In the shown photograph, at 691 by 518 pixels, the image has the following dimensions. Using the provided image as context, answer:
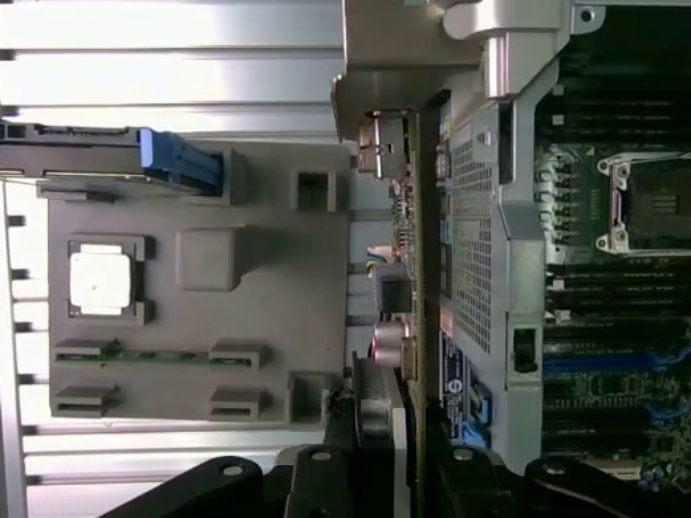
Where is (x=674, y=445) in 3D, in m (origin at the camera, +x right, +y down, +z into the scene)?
(0.250, 0.142, 0.386)

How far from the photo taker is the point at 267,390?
393 mm

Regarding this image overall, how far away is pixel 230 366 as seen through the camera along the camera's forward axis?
0.368 m

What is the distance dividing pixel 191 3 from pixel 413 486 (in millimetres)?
376

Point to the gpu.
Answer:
(417, 265)

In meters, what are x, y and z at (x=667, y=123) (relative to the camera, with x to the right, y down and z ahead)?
(0.232, -0.097, 0.366)

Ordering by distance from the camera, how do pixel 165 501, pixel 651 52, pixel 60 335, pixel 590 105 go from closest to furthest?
pixel 165 501 < pixel 651 52 < pixel 590 105 < pixel 60 335

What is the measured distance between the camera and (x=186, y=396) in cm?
39.0

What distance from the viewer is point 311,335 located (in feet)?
1.287

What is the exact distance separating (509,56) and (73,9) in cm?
32.7

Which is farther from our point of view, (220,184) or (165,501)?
(220,184)

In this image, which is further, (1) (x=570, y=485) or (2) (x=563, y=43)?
(2) (x=563, y=43)

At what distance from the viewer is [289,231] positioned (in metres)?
0.386

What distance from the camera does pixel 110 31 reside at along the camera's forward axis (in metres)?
0.382

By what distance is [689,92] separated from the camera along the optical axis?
36.3cm

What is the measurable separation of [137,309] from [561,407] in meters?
0.319

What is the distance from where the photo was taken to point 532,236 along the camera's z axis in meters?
0.224

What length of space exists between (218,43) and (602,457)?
420mm
